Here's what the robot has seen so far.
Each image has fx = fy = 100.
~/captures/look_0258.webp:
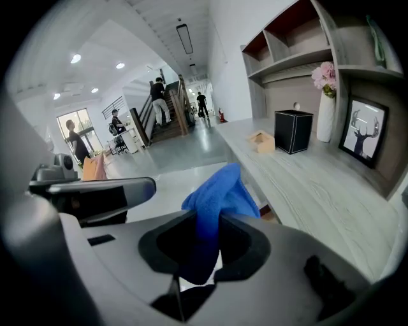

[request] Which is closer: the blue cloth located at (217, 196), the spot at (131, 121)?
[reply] The blue cloth located at (217, 196).
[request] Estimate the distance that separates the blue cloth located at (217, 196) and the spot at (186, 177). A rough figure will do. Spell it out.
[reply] Four feet.
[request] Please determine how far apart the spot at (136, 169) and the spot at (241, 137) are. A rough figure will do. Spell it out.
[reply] Six feet.
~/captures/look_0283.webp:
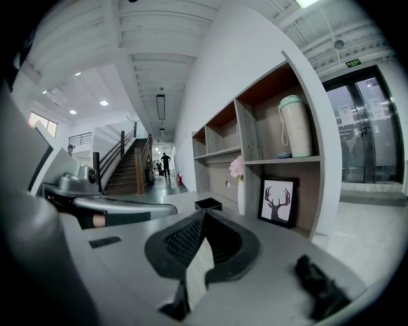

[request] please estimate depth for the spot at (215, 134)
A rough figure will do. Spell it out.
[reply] Two feet.
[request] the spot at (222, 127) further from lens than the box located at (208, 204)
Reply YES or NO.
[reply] YES.
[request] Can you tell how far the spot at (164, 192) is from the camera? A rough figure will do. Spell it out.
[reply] Eight feet.
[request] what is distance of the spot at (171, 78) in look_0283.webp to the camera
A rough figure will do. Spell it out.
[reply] Five feet.
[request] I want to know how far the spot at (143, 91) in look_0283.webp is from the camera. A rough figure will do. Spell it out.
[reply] Six feet.
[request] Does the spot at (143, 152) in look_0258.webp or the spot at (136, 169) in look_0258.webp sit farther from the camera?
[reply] The spot at (143, 152) in look_0258.webp.
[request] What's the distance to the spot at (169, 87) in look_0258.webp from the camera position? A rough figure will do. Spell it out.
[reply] Twelve feet.
